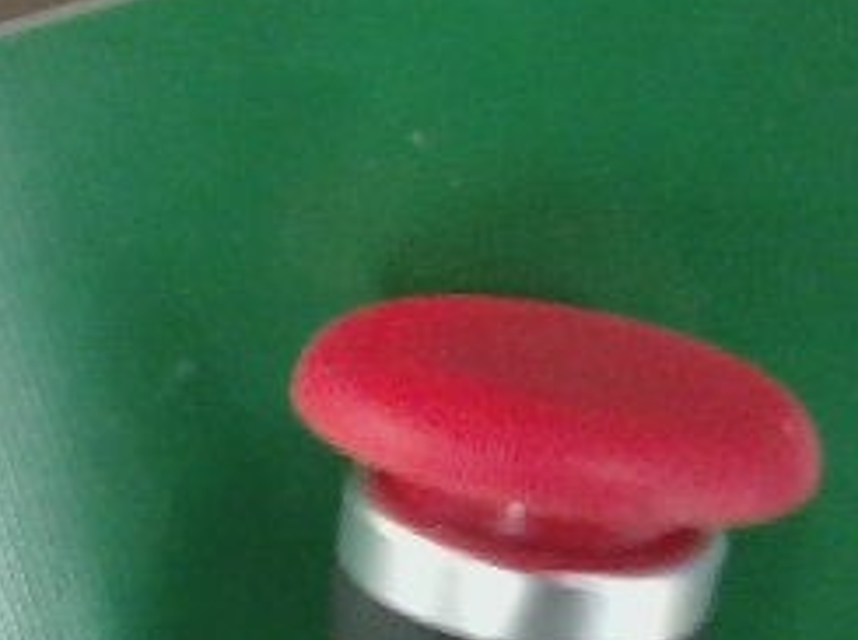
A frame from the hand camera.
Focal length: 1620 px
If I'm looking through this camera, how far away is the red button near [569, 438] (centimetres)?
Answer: ~11.7 cm
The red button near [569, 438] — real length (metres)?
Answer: ~0.040 m
